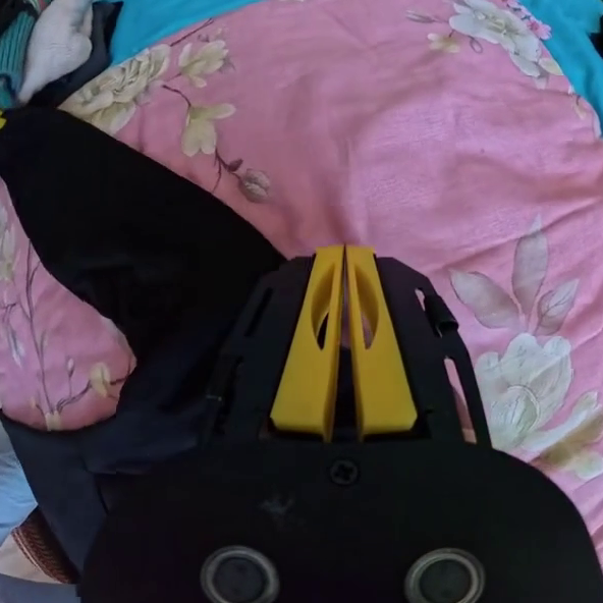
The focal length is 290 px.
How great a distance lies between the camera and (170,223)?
192mm

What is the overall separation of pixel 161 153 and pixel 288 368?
22.4 cm

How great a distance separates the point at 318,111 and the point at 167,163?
0.424 ft

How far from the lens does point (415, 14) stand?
0.554 ft

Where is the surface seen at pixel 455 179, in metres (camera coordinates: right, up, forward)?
(0.103, 0.079, 0.161)

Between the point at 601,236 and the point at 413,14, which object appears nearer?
the point at 601,236

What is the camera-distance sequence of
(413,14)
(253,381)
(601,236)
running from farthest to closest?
(413,14) > (601,236) > (253,381)

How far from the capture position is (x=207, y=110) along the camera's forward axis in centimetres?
20.2

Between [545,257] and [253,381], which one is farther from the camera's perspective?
[545,257]

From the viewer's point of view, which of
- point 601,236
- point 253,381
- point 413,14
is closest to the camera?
point 253,381

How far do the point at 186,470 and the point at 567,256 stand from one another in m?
0.24

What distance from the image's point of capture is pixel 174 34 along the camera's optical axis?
0.740 feet

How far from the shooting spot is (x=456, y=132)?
0.16 metres

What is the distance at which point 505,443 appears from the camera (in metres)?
0.15

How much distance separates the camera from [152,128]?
212 millimetres

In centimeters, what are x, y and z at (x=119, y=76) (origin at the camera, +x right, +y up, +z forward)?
(-22.6, 24.1, 23.1)

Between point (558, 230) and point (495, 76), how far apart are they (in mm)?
143

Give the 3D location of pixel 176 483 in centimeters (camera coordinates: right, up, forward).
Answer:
(-2.6, -3.7, 5.0)

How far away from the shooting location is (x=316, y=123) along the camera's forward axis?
0.18m

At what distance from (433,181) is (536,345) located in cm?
13.3

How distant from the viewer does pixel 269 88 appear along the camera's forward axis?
19.2cm

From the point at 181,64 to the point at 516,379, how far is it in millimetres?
401

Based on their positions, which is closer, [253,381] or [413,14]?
[253,381]
